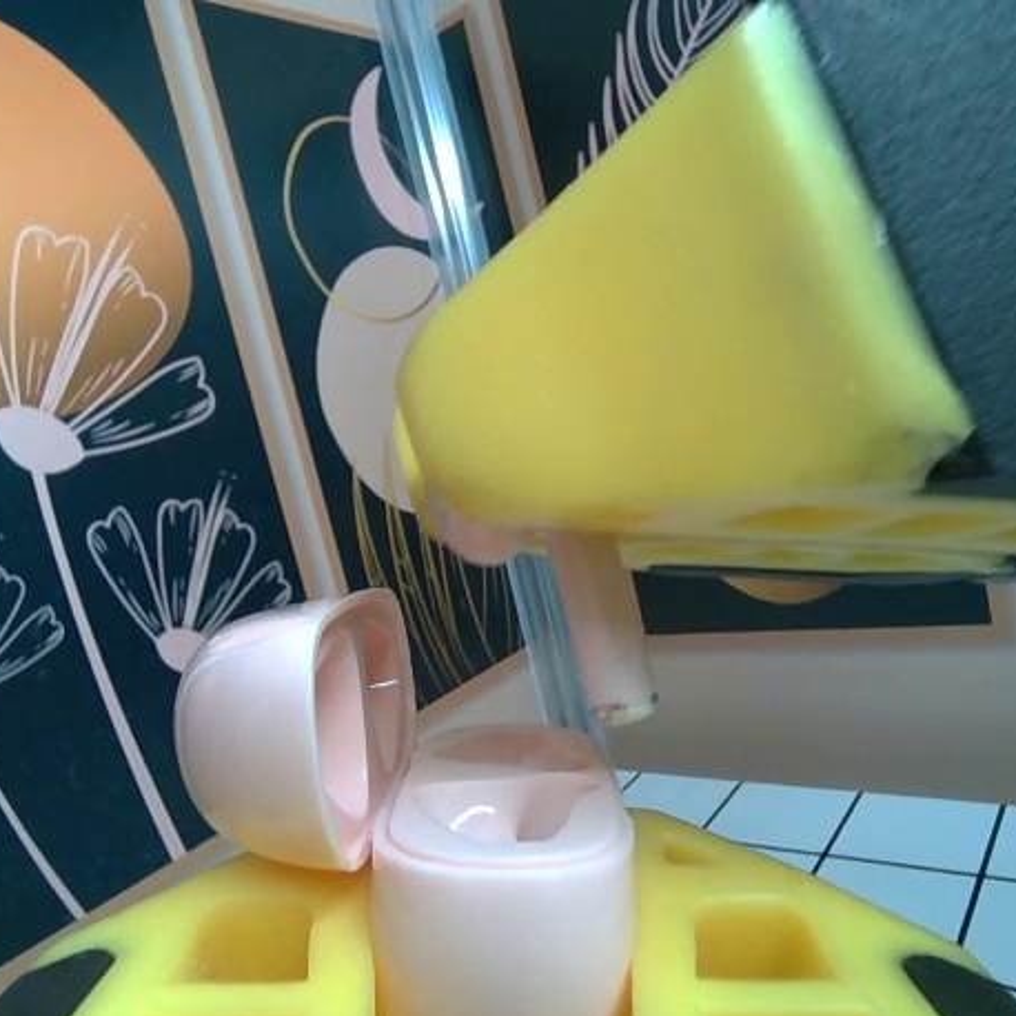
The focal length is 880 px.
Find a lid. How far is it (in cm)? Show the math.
Location: (293, 708)
Edge pixels: (280, 608), (317, 869)
Apparent span = √((317 − 280)² + (869 − 608)²) = 264 px
Physical span ≈ 2.1 cm
Distance = focal length × physical span ÷ apparent span = 880 × 2.1 ÷ 264 = 7.0 cm
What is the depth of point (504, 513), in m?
0.069
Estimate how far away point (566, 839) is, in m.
0.064
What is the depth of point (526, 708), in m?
0.908
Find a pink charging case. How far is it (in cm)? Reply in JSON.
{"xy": [491, 832], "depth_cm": 6.8}
